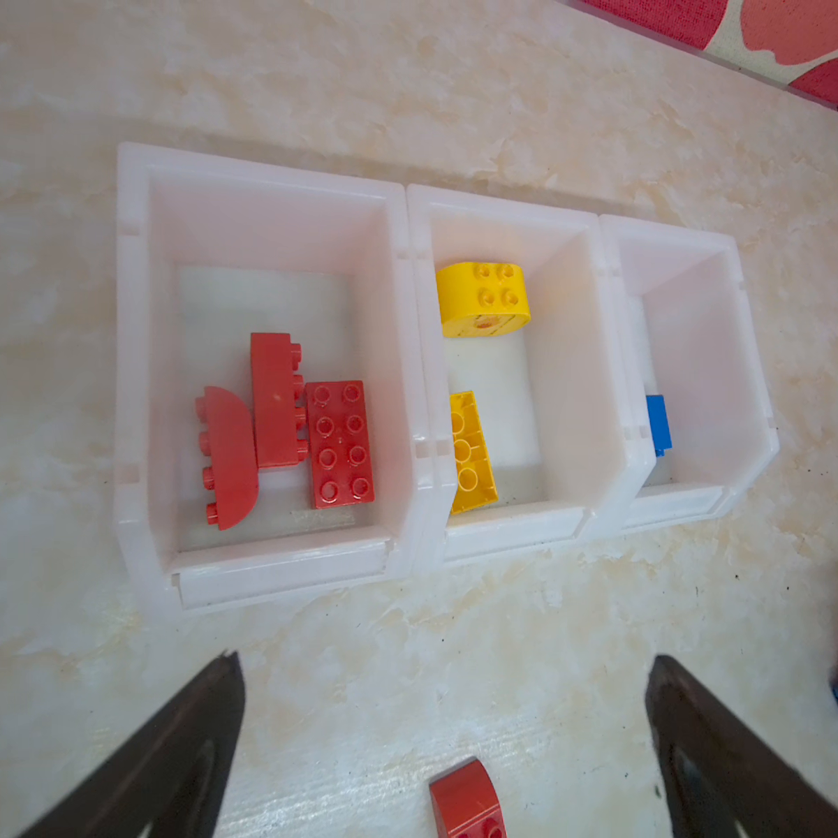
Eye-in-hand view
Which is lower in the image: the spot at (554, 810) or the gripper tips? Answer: the spot at (554, 810)
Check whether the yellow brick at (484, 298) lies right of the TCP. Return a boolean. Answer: true
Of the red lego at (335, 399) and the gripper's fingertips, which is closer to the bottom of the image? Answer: the gripper's fingertips
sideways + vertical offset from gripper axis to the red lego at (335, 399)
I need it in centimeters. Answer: 5.8 centimeters to the left, 2.4 centimeters down
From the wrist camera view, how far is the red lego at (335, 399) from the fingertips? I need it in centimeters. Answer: 18.4 centimeters
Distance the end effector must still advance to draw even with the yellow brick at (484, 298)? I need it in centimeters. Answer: 21.5 centimeters
